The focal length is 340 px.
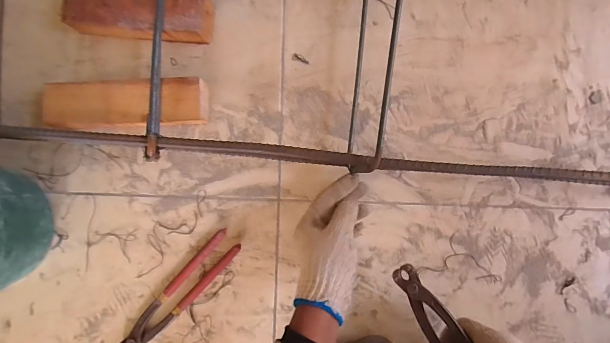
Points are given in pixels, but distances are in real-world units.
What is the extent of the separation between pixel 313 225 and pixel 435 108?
0.792 ft

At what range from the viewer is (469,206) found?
47.0 cm

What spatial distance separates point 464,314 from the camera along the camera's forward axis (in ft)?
1.51

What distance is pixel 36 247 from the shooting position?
467mm

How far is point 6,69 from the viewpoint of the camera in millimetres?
510

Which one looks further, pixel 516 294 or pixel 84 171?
pixel 84 171

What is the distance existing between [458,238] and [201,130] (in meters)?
0.40

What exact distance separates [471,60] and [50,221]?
0.64 m

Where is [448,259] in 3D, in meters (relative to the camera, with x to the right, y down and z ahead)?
(0.198, 0.122, 0.468)

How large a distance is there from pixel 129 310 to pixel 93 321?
0.177ft

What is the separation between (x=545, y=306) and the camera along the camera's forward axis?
458 millimetres

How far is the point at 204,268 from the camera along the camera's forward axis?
0.49m

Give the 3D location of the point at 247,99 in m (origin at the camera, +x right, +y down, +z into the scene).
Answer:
(-0.084, -0.104, 0.497)

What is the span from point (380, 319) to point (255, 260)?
0.635ft

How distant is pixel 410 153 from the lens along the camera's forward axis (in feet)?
1.56

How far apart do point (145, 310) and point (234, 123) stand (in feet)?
0.98

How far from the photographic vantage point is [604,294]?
1.487 feet

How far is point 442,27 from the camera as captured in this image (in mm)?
483

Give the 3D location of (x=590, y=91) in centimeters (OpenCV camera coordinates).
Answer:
(38.8, -10.9, 46.6)
